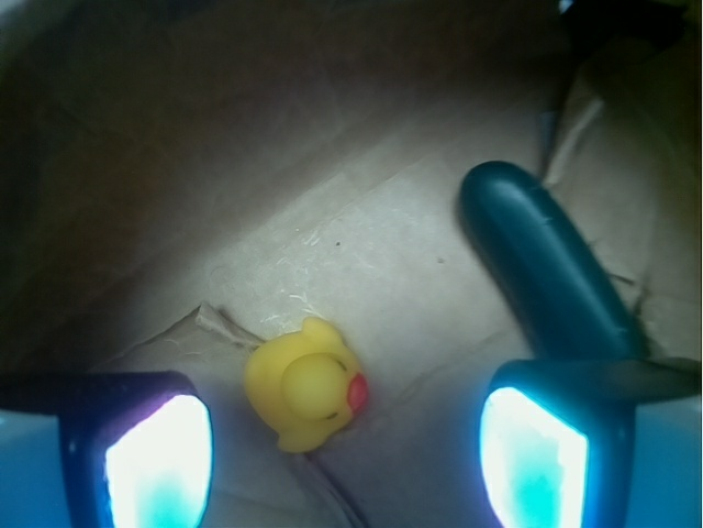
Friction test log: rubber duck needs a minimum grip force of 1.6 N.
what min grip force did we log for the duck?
1.6 N
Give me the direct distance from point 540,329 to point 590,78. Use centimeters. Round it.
9 cm.
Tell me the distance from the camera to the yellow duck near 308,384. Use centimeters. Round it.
10 cm.
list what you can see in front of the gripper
A yellow rubber duck and a dark green rounded cylindrical object on a creased brown paper-like surface.
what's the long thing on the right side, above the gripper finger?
a dark green cylinder with a rounded end
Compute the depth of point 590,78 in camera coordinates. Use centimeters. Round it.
11 cm.
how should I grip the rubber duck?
Close gently around its body, since it looks soft and could squash.
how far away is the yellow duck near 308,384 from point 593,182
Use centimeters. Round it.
11 cm.
